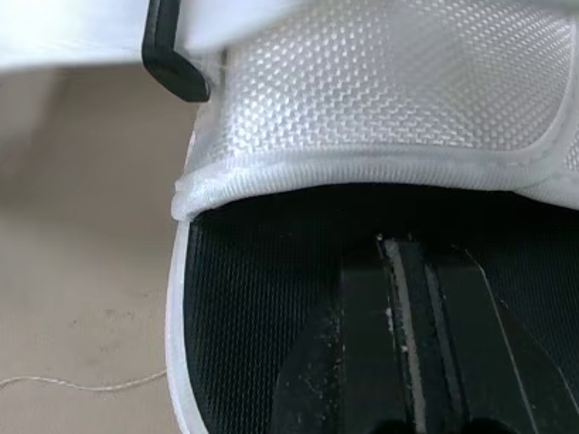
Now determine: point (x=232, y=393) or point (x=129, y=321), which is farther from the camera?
point (x=129, y=321)
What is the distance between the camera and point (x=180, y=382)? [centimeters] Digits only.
9.8
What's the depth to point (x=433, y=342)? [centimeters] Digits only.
6.2
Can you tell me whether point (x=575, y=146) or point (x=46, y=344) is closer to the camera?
point (x=575, y=146)
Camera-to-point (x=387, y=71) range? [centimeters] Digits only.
7.9
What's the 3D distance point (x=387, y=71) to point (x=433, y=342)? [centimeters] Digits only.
4.0
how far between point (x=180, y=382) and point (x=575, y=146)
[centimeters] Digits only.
8.1
